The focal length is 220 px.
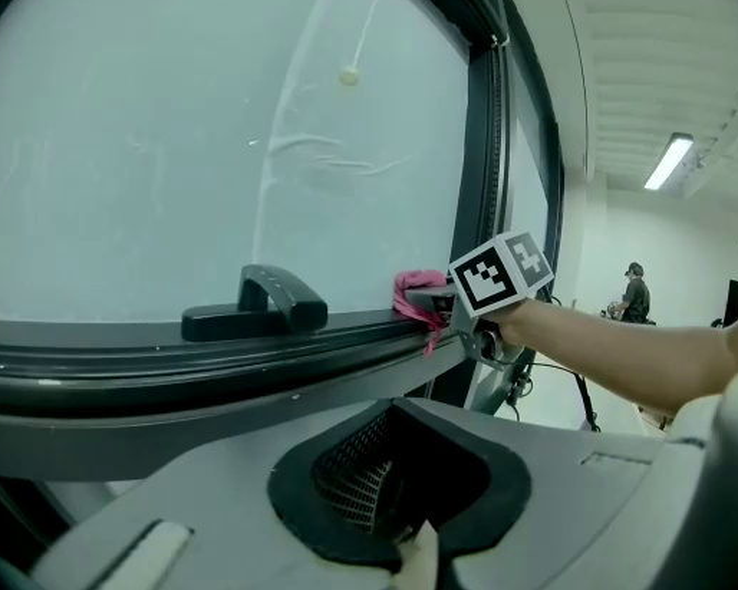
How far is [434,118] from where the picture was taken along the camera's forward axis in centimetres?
32.4

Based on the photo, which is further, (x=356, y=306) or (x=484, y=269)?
(x=356, y=306)

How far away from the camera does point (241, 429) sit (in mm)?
155

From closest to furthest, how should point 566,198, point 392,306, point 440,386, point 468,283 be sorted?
point 468,283
point 392,306
point 440,386
point 566,198

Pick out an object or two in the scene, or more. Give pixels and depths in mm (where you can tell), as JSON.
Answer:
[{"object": "pink cloth", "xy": [415, 279], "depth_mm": 317}, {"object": "person", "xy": [633, 295]}, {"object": "black window handle", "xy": [256, 305]}]

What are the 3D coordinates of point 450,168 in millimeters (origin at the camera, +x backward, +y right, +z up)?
(-383, 164, 258)

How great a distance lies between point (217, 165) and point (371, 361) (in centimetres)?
25.5

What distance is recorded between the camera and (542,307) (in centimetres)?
19.3

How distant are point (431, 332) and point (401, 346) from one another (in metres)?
0.068

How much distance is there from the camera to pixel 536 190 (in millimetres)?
975

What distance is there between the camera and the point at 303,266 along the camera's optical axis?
24.7 cm

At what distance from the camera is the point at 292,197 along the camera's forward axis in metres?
0.217

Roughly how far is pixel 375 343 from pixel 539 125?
5.877 feet

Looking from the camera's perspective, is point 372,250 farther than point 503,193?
No

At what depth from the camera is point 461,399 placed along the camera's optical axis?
0.466 meters

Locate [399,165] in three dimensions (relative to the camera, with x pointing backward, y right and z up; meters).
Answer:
(-0.302, 0.047, 0.202)

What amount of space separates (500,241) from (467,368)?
37.1 cm

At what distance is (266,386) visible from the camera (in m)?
0.163
